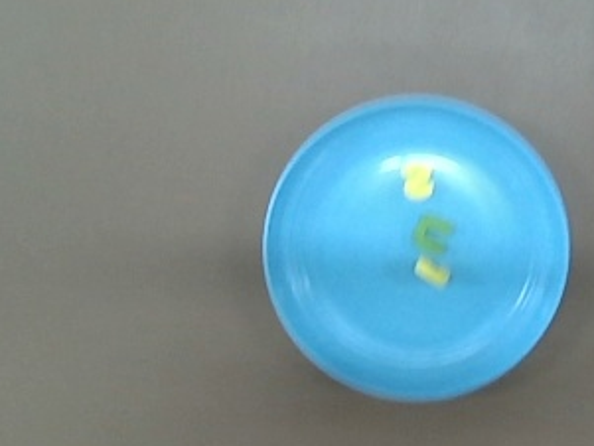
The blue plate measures 19.8 centimetres across.
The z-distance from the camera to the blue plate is 50.5 centimetres.
